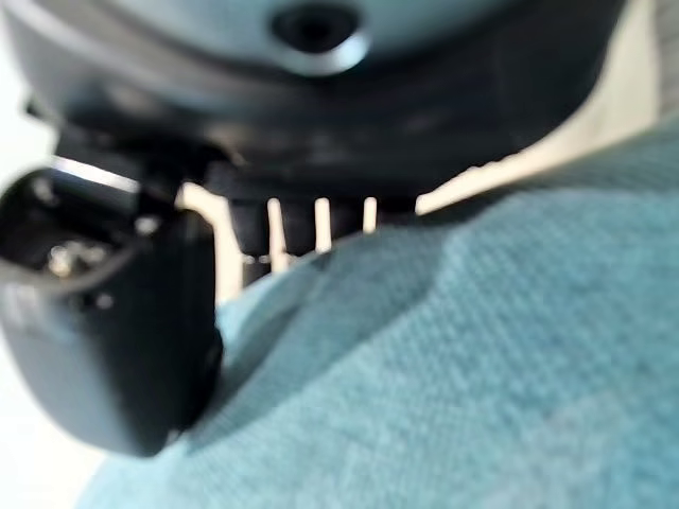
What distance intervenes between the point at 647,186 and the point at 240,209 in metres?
0.108

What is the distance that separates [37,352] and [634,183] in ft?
0.401

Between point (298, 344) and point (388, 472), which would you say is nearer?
point (388, 472)

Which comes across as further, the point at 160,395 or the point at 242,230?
the point at 242,230

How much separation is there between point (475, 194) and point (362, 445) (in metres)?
0.066

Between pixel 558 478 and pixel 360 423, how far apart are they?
35mm

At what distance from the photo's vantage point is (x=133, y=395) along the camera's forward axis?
6.8 cm

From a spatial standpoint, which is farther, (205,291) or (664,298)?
(205,291)

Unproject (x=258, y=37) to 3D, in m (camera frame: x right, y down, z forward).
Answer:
(-0.010, -0.030, 0.042)

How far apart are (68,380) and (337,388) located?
5.5 cm

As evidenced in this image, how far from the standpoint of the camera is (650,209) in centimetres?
6.1

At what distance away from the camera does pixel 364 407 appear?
0.069 meters

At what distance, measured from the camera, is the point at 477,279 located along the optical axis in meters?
0.068

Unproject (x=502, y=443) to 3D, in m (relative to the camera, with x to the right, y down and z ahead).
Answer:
(0.027, 0.030, 0.054)

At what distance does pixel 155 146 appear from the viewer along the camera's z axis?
0.061 meters

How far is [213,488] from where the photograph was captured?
7.9cm

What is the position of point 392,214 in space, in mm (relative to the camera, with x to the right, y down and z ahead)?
(18, -17, 108)

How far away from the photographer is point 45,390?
6.6 centimetres

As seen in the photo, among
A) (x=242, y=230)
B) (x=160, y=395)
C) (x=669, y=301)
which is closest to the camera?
(x=669, y=301)

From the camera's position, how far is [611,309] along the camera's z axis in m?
0.055

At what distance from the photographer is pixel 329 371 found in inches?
3.06

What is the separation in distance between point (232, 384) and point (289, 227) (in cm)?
6.3

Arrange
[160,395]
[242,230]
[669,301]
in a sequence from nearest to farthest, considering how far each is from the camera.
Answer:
[669,301]
[160,395]
[242,230]
